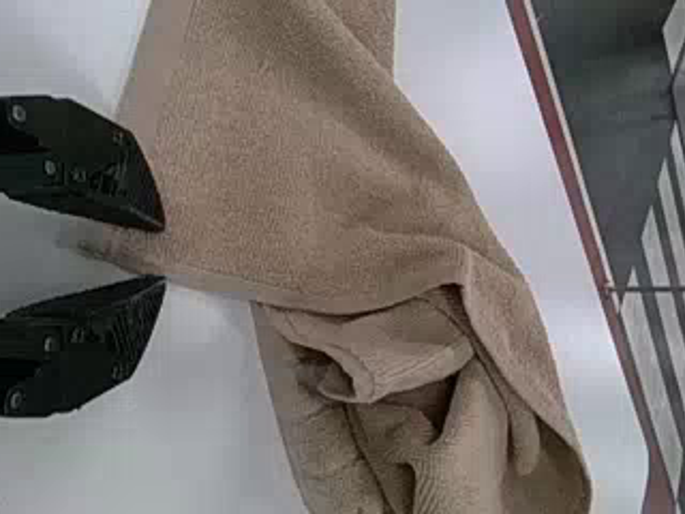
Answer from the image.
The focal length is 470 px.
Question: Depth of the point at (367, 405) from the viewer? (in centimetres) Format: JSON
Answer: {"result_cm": 25.1}

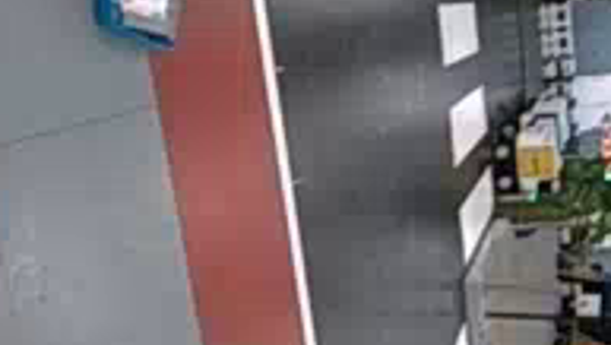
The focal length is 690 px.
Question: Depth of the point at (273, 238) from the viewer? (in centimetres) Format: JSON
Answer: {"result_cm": 292.6}

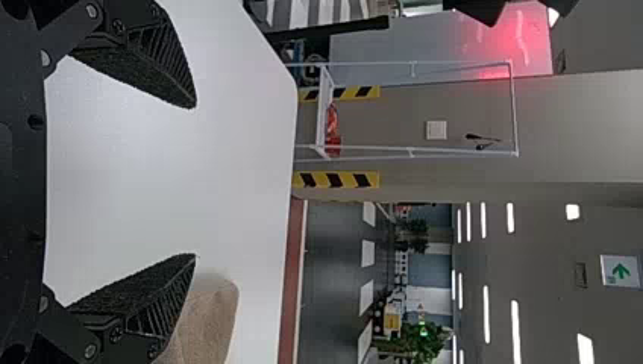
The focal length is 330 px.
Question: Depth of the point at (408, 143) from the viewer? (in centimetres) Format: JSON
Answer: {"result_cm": 215.5}

